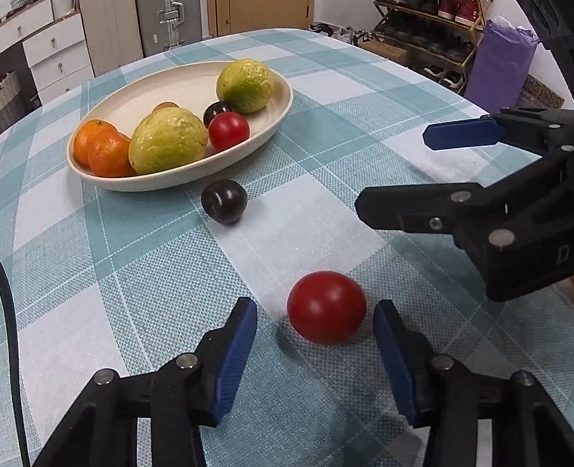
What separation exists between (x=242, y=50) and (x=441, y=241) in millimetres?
462

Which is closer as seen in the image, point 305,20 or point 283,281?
point 283,281

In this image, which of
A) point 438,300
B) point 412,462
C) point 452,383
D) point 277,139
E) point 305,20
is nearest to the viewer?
point 452,383

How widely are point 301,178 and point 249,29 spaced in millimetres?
2706

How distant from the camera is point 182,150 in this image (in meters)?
0.178

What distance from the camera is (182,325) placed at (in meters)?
0.148

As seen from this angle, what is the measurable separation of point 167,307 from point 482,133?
8.56 inches

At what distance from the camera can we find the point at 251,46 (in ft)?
1.513

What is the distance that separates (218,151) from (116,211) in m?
0.094

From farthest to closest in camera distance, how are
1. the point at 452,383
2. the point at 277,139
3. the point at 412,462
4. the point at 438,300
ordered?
the point at 277,139 > the point at 438,300 > the point at 412,462 > the point at 452,383

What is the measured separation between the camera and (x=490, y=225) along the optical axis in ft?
0.216

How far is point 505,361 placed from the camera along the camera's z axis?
4.87 inches

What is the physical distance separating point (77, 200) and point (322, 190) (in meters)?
0.216

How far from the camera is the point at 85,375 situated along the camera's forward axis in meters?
0.124

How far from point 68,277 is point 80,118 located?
28.2 centimetres

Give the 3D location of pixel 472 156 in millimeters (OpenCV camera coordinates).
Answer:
(188, -79, 246)

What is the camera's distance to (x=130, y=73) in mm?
405

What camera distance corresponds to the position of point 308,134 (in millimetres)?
260

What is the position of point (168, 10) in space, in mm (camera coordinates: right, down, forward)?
(-762, -1335, 1269)

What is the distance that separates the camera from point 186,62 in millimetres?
410

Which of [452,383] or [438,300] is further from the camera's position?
[438,300]

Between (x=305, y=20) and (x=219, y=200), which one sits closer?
(x=219, y=200)

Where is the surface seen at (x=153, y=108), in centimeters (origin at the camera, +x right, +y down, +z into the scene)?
(-15.9, -14.3, 29.2)
